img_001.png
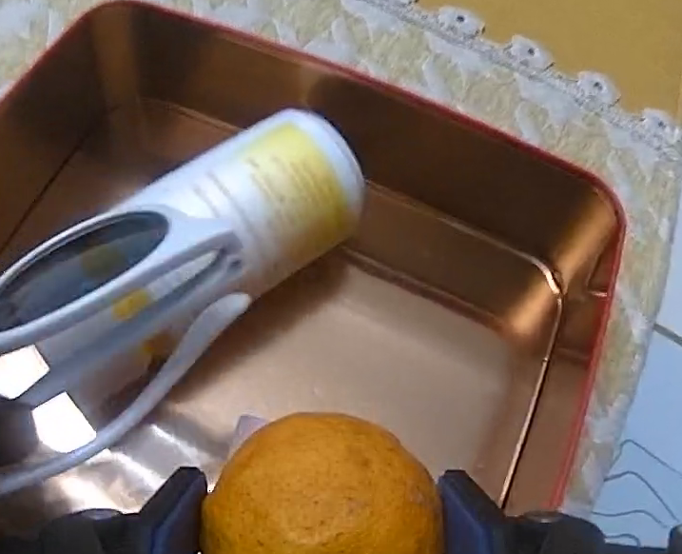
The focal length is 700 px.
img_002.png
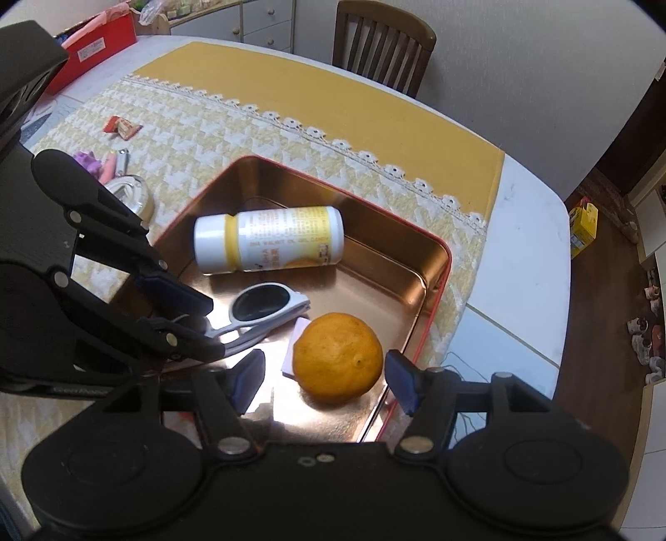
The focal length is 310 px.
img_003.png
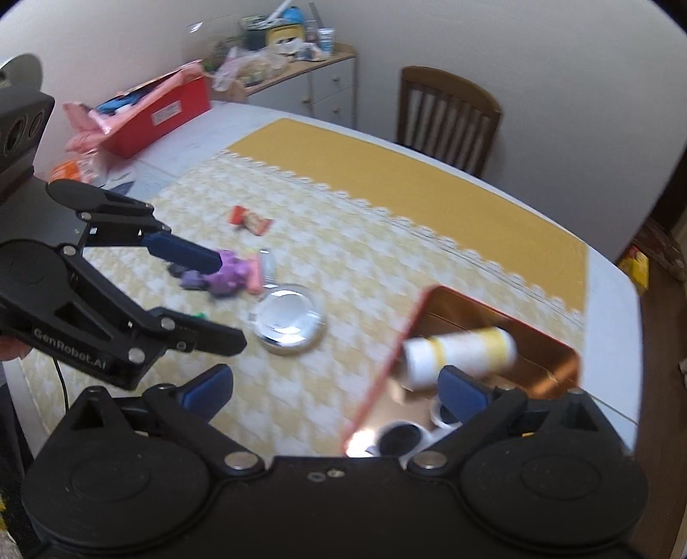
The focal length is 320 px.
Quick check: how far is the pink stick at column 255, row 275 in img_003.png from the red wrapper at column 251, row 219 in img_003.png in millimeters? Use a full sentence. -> The pink stick at column 255, row 275 in img_003.png and the red wrapper at column 251, row 219 in img_003.png sit about 99 mm from each other.
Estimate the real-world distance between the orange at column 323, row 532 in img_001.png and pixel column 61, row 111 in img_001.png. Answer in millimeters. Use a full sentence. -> The distance of the orange at column 323, row 532 in img_001.png from pixel column 61, row 111 in img_001.png is about 167 mm.
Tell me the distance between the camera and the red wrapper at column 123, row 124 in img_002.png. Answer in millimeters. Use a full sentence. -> The camera sees the red wrapper at column 123, row 124 in img_002.png at a depth of 307 mm.
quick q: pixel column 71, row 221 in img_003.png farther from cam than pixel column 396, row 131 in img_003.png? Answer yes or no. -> no
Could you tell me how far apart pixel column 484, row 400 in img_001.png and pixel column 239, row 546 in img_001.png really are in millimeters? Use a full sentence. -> A string stretched from pixel column 484, row 400 in img_001.png to pixel column 239, row 546 in img_001.png would measure 123 mm.
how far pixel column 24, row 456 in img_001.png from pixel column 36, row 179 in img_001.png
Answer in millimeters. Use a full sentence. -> The distance separating pixel column 24, row 456 in img_001.png and pixel column 36, row 179 in img_001.png is roughly 122 mm.
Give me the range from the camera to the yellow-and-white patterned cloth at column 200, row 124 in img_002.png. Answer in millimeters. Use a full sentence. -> The yellow-and-white patterned cloth at column 200, row 124 in img_002.png sits 331 mm from the camera.
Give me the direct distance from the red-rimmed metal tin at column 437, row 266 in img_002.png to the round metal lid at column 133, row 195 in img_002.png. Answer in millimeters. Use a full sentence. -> Going straight from the red-rimmed metal tin at column 437, row 266 in img_002.png to the round metal lid at column 133, row 195 in img_002.png covers 274 mm.
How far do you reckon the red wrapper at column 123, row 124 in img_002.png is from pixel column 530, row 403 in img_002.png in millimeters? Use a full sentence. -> From the red wrapper at column 123, row 124 in img_002.png to pixel column 530, row 403 in img_002.png it is 476 mm.
